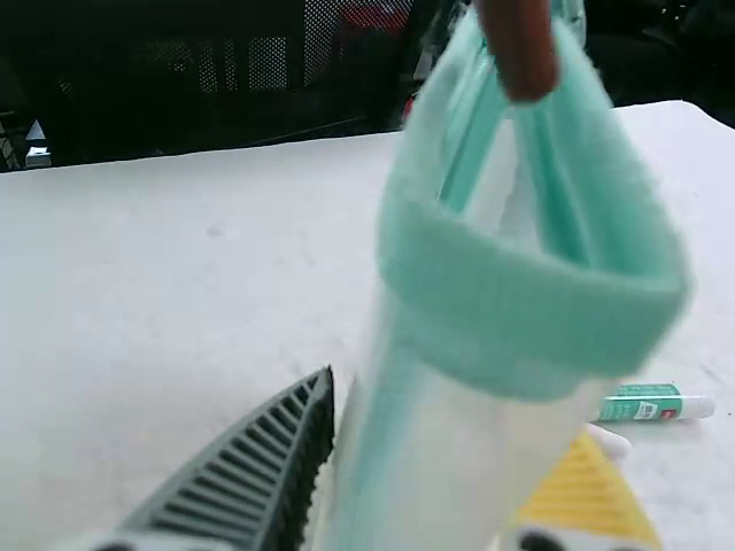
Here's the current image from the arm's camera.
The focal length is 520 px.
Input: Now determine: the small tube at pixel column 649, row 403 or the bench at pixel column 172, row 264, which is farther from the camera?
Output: bench
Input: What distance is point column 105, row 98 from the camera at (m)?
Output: 0.595
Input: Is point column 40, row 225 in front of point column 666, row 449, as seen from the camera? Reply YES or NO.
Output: NO
